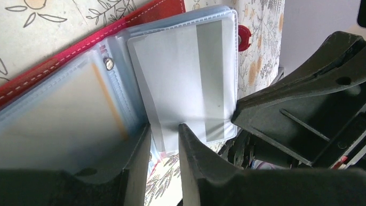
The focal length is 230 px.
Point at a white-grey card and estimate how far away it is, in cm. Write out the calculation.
Pixel: (181, 80)
Opposite edges: (141, 94), (237, 67)
Span in pixels = √((237 - 141)² + (94 - 67)²) = 100 px
True span ≈ 5.7 cm
Depth = focal length × true span / span in pixels = 230 × 5.7 / 100 = 13.1 cm
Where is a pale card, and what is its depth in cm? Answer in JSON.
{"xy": [63, 112], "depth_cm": 9.9}
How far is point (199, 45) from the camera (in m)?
0.120
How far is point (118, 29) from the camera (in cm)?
12.0
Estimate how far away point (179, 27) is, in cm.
11.4
